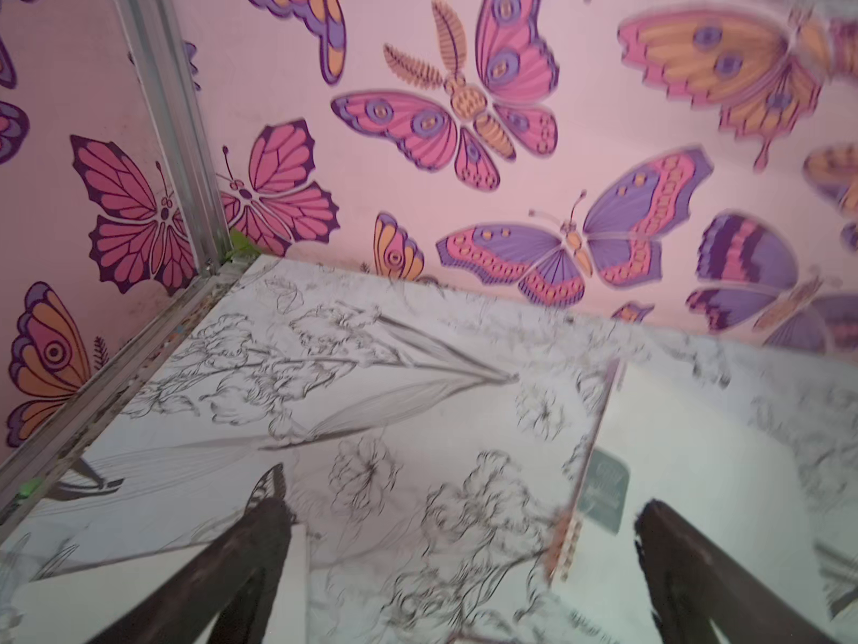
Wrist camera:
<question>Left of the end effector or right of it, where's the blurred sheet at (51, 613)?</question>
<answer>left</answer>
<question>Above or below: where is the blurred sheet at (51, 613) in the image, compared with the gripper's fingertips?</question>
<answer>below</answer>
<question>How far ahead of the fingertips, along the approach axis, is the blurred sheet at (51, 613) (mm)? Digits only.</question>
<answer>42</answer>
